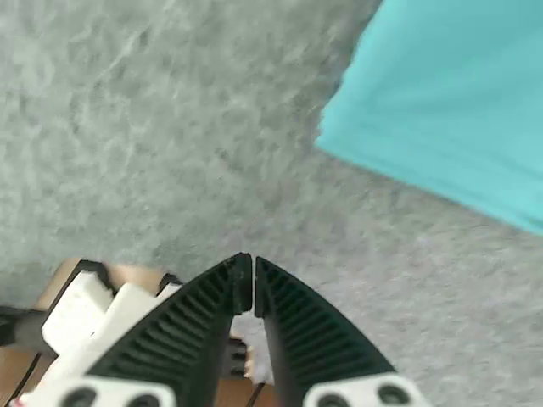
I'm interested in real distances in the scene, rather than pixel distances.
distance the spot at pixel (79, 85) to the spot at pixel (408, 93) = 16 centimetres
Euclidean the spot at pixel (304, 214)–the spot at pixel (379, 47) = 9 centimetres
the spot at pixel (408, 93) depth (from camera) = 17 centimetres
distance from the spot at pixel (151, 270) to the spot at pixel (12, 159) = 10 centimetres
the spot at pixel (379, 47) depth estimate = 17 centimetres
depth at the spot at pixel (151, 270) = 24 centimetres
nearest pick (the spot at pixel (221, 309), the spot at pixel (79, 85)) = the spot at pixel (221, 309)
the spot at pixel (12, 159) observed depth = 21 centimetres
